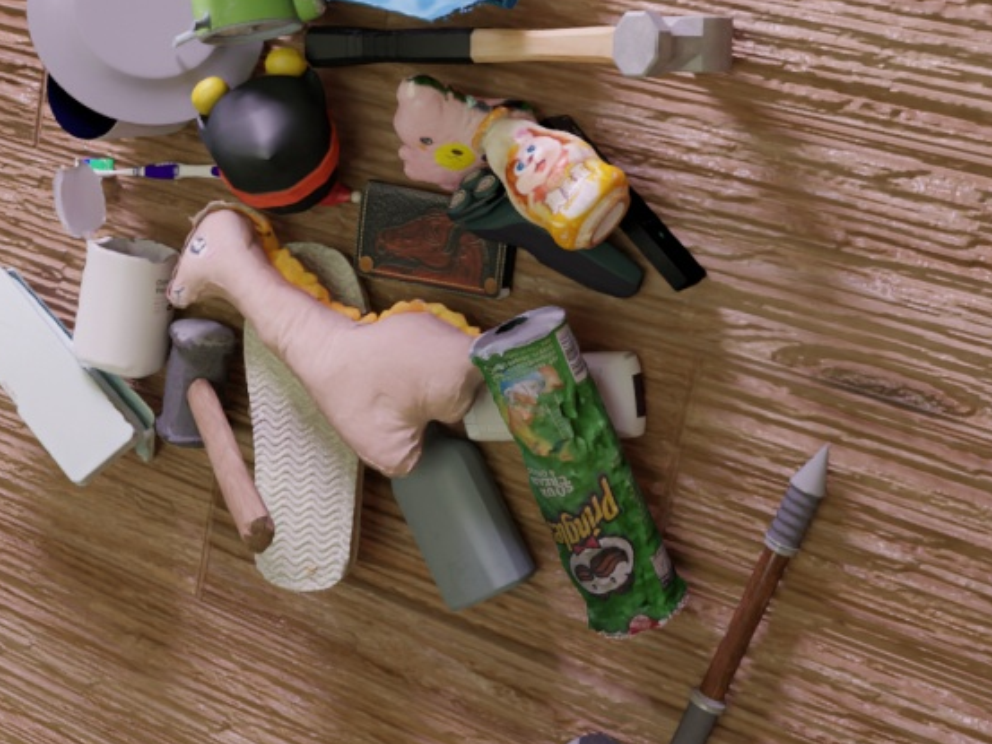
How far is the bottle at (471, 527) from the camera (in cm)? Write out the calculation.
Opposite edges: (428, 428), (505, 591)
Physical span ≈ 13.3 cm
Span in the image = √((505 - 428)² + (591 - 428)²) = 180 px
Focal length ≈ 1650 px
Distance from the camera = focal length × physical span / span in the image = 1650 × 13.3 / 180 = 121.9 cm
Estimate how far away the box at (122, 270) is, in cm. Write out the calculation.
Opposite edges: (89, 164), (111, 376)
Physical span ≈ 17.1 cm
Span in the image = √((111 - 89)² + (376 - 164)²) = 213 px
Distance from the camera = focal length × physical span / span in the image = 1650 × 17.1 / 213 = 132.5 cm
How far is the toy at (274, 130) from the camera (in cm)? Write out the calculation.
Opposite edges: (268, 50), (332, 193)
Physical span ≈ 11.6 cm
Span in the image = √((332 - 268)² + (193 - 50)²) = 157 px
Distance from the camera = focal length × physical span / span in the image = 1650 × 11.6 / 157 = 121.9 cm
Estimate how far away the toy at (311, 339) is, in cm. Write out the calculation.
Opposite edges: (174, 270), (461, 421)
Physical span ≈ 23.7 cm
Span in the image = √((461 - 174)² + (421 - 270)²) = 324 px
Distance from the camera = focal length × physical span / span in the image = 1650 × 23.7 / 324 = 120.7 cm
